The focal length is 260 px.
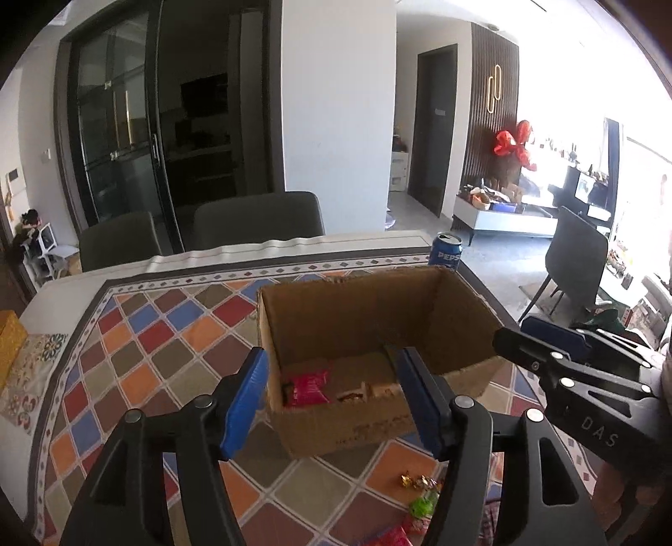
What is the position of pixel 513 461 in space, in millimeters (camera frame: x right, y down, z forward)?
(54, 52, 49)

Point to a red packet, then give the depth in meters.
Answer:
(306, 389), 0.279 meters

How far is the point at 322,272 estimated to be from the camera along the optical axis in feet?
1.843

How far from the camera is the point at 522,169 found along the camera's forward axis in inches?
79.80

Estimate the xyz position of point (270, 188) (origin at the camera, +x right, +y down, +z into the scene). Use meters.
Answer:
(-0.353, -0.551, 1.361)

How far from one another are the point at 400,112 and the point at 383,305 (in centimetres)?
386.9

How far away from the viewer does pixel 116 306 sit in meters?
0.450

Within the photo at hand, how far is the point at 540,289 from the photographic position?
3.950ft

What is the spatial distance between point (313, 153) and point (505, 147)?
201.0 centimetres

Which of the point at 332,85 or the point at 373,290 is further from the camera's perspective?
the point at 332,85

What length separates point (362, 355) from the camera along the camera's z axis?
372 mm

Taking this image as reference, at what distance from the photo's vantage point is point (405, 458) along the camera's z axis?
251mm

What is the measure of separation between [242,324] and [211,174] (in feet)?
10.411

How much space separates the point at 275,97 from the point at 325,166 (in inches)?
18.34

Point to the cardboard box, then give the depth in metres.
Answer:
[378, 319], 0.334 metres

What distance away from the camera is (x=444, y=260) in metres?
0.465

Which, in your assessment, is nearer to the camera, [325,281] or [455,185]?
[325,281]

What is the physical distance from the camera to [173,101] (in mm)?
2202

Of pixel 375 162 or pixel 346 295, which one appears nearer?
pixel 346 295
